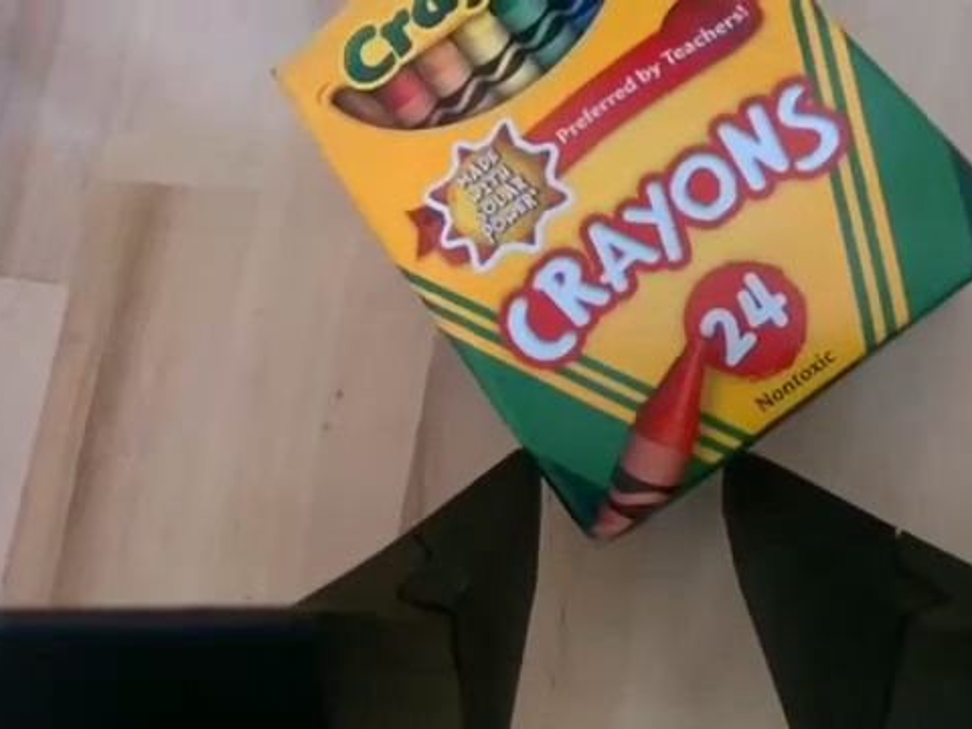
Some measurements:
Own-frame vertical TCP shift toward the crayon box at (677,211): up
the crayon box lateral displacement from the gripper axis (centimeters): 0.4 right
the crayon box distance from viewpoint (centimeters): 9.3
